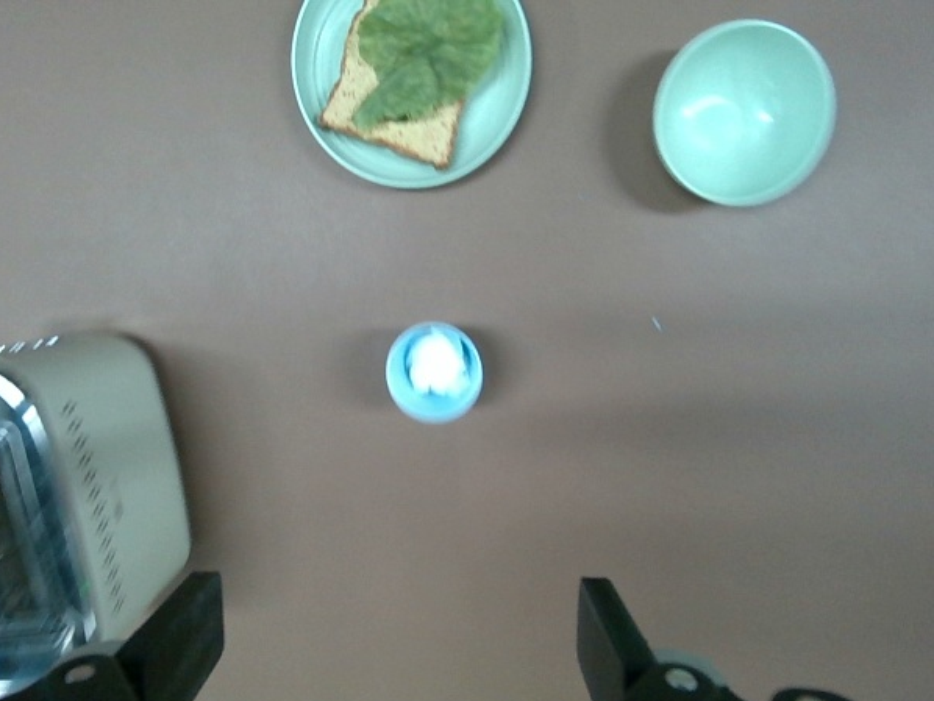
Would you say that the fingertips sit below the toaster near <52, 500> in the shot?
Yes.
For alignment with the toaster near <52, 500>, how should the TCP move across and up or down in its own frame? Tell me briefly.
Go 26 centimetres to the left and 4 centimetres down.
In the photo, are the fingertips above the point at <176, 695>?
Yes.
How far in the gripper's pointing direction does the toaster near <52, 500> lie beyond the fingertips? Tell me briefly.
Still 25 centimetres.
